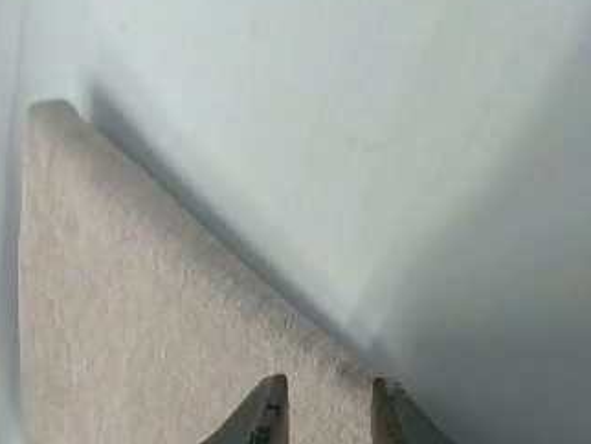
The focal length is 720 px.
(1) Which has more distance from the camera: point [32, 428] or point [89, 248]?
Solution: Point [32, 428]
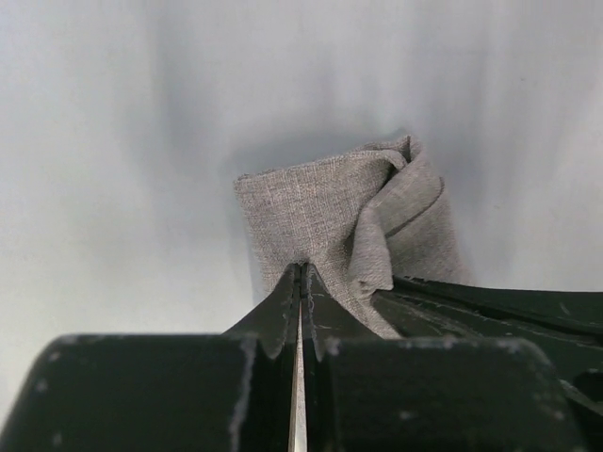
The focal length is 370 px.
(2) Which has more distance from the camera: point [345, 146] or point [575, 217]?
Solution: Point [575, 217]
